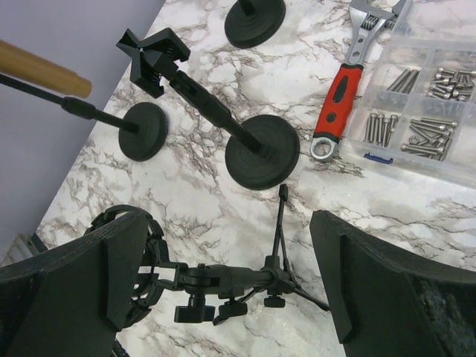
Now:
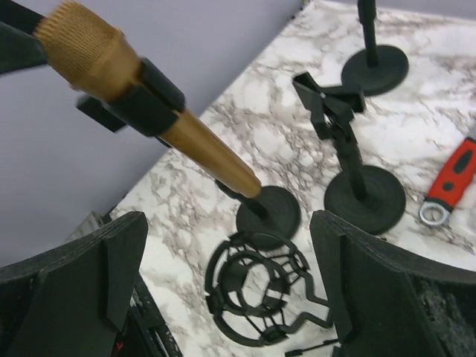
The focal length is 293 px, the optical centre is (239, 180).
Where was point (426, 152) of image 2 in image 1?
[311, 89]
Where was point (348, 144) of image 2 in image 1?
[195, 97]
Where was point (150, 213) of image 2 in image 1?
[73, 220]
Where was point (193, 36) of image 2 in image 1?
[67, 23]
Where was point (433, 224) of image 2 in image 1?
[323, 158]
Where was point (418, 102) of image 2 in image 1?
[298, 40]
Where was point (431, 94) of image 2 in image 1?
[308, 29]
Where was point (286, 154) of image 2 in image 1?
[187, 124]
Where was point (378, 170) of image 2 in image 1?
[268, 118]
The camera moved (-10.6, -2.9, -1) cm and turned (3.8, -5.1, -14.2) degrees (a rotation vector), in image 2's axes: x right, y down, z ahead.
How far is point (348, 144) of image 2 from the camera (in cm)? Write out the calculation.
Match in image 1: (195, 97)
Lens distortion: small
Without the rotation = (195, 97) rotated by (-3.8, 5.1, 14.2) degrees = (240, 113)
Parallax in x = 240 - 348 = -108 px
Pixels from centre = 240 - 239 = 1 px
Depth = (focal length * move right - pixels from centre * move ahead) / parallax = (293 * (-10.6) - 1 * (-1)) / (-108) = (-3105.8 - (-1)) / (-108) = -3104.8 / (-108) = 28.7 cm
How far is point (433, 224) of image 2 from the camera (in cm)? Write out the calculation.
Match in image 1: (323, 158)
Lens distortion: small
Without the rotation = (323, 158) rotated by (-3.8, 5.1, 14.2) degrees = (352, 202)
Parallax in x = 352 - 433 = -81 px
Pixels from centre = 352 - 239 = 113 px
Depth = (focal length * move right - pixels from centre * move ahead) / parallax = (293 * (-10.6) - 113 * (-1)) / (-81) = (-3105.8 - (-113)) / (-81) = -2992.8 / (-81) = 36.9 cm
